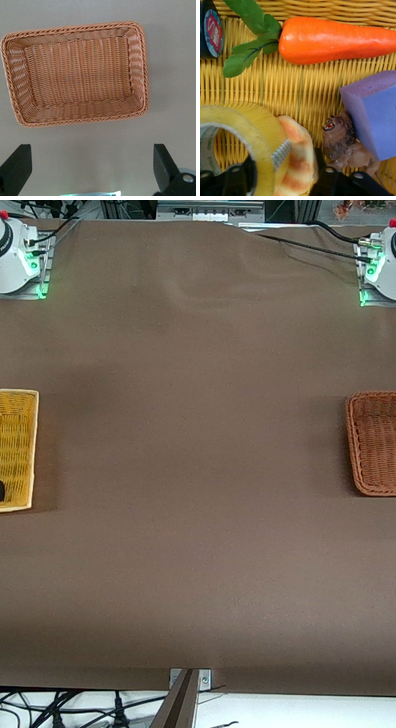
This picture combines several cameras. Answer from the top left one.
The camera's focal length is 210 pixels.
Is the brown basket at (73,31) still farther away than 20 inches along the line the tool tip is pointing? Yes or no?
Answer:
No.
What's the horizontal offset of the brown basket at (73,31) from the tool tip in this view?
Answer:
2.7 inches to the left.
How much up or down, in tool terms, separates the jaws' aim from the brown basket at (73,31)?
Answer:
4.9 inches up.
